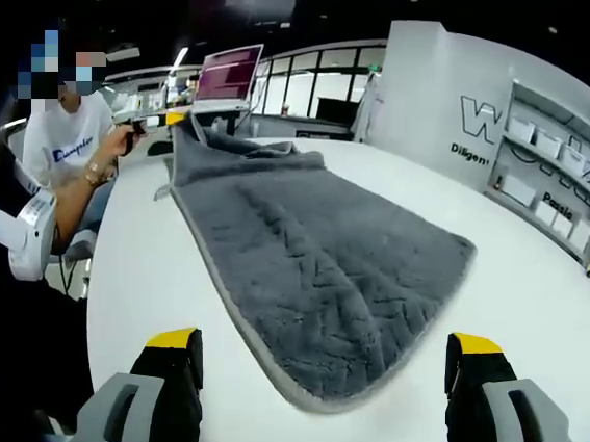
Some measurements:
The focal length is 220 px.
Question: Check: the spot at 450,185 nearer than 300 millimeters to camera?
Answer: nope

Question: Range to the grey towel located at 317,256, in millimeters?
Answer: 203 millimeters

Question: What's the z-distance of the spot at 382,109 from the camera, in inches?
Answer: 94.2 inches

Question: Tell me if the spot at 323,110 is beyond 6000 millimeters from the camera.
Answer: nope

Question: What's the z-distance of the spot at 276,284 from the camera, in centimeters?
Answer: 16.8 centimeters

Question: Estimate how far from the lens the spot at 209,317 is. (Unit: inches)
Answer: 5.5 inches

